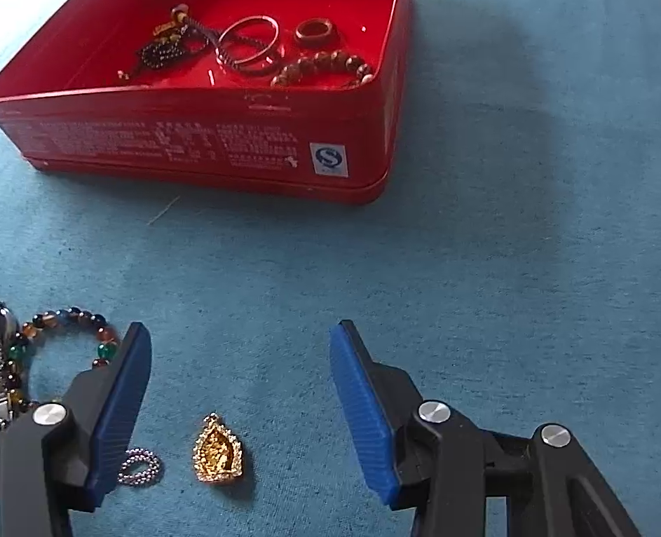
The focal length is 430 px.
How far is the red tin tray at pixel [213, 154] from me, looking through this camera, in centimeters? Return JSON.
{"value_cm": 18.8}
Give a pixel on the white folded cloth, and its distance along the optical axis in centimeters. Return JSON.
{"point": null, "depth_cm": null}
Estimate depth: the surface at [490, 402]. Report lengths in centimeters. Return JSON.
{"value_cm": 15.4}
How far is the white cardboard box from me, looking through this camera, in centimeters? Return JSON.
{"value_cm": null}
